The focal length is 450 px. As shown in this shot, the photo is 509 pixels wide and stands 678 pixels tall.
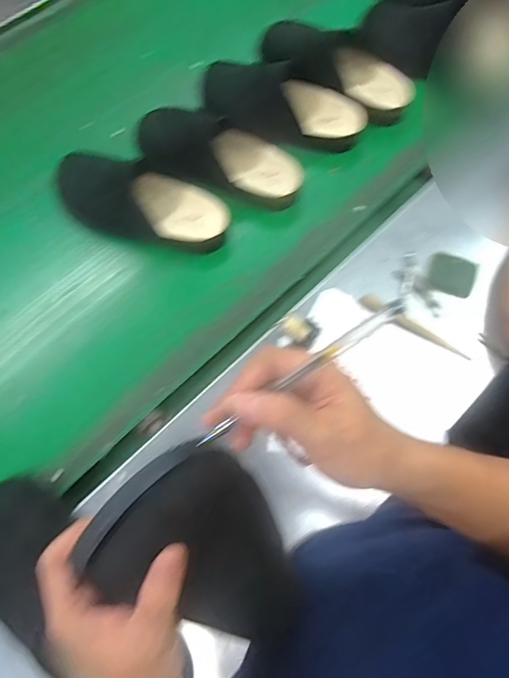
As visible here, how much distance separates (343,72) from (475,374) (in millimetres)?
514

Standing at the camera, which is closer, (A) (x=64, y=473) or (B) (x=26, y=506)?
(B) (x=26, y=506)

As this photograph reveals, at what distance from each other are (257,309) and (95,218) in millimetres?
279

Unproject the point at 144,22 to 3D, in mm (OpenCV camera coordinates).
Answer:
(-215, -622, 880)

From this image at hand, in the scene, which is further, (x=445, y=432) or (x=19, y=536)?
(x=445, y=432)

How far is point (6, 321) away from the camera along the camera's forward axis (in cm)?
64.4

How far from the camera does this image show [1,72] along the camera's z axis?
79.0 cm

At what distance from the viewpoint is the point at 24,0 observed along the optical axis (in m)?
0.874

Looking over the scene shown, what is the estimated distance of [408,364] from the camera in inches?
22.96

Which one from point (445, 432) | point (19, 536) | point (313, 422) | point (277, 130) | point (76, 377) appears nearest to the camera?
point (313, 422)

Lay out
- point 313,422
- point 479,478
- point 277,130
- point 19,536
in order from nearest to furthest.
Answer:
point 313,422
point 479,478
point 19,536
point 277,130

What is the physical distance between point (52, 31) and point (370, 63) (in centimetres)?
58.7

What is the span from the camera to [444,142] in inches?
30.75

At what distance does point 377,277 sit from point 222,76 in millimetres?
387

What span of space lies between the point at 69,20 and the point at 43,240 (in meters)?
0.483

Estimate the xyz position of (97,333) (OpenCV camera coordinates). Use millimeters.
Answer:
(-221, -7, 635)

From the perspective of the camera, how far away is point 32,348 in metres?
0.629

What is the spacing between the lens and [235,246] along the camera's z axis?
0.687 m

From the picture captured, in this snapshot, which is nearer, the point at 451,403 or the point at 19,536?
the point at 19,536

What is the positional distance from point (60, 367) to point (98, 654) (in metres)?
0.422

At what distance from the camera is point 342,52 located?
737 mm

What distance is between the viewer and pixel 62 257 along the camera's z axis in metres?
0.674

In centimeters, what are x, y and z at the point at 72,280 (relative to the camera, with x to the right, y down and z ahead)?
(-26.6, -8.6, 66.2)
